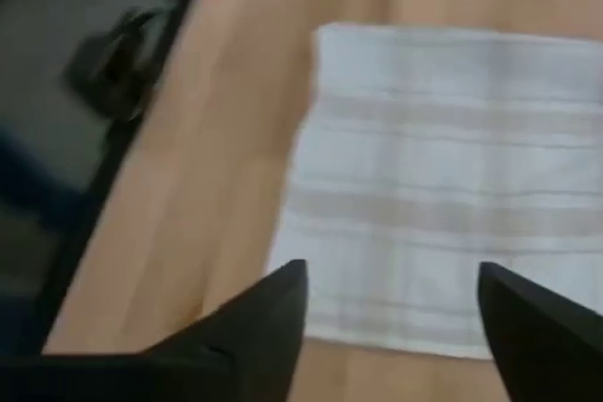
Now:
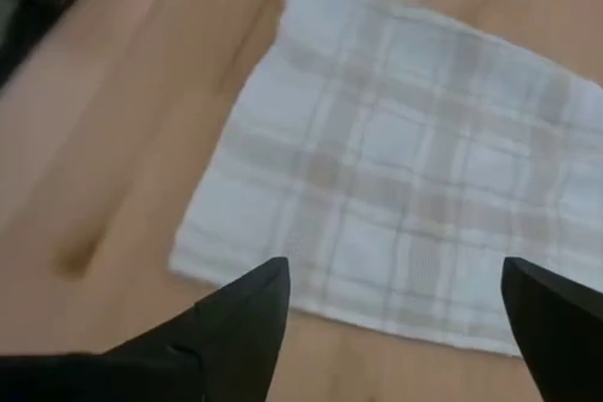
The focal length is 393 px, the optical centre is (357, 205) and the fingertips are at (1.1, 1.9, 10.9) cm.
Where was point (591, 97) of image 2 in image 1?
out of view
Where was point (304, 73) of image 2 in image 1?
[347, 121]
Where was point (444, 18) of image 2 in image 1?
[471, 32]
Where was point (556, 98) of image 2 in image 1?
out of view
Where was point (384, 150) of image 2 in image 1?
[436, 176]
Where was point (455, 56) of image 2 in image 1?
[491, 65]
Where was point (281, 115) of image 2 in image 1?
[333, 166]
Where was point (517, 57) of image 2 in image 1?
[558, 49]
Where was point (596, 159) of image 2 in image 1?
out of view
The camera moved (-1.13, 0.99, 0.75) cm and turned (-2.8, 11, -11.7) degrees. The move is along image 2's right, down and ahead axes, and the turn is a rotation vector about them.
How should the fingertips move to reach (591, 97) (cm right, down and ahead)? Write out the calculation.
Same point in image 1: out of view, so can't triangulate
Estimated depth ≈ 29.2 cm
Right of the camera = (x − centre x) × depth ÷ focal length = (591 − 357) × 29.2 ÷ 393 = 17.4 cm
Down from the camera = (y − centre y) × depth ÷ focal length = (97 − 205) × 29.2 ÷ 393 = -8.0 cm
Offset = (right, down, depth) − fingertips = (17.4, -8.0, 29.2) − (1.1, 1.9, 10.9) = (16.3, -9.9, 18.3) cm
Between the fingers? no
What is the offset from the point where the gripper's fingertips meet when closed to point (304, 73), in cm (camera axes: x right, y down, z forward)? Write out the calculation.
Same point in image 1: (347, 121)
Lens distortion: small, but there's too little parallax to triangulate reliably
Estimated depth ≈ 27.2 cm
Right of the camera = (x − centre x) × depth ÷ focal length = (304 − 357) × 27.2 ÷ 393 = -3.7 cm
Down from the camera = (y − centre y) × depth ÷ focal length = (73 − 205) × 27.2 ÷ 393 = -9.1 cm
Offset = (right, down, depth) − fingertips = (-3.7, -9.1, 27.2) − (1.1, 1.9, 10.9) = (-4.8, -11.0, 16.3) cm
Between the fingers? no
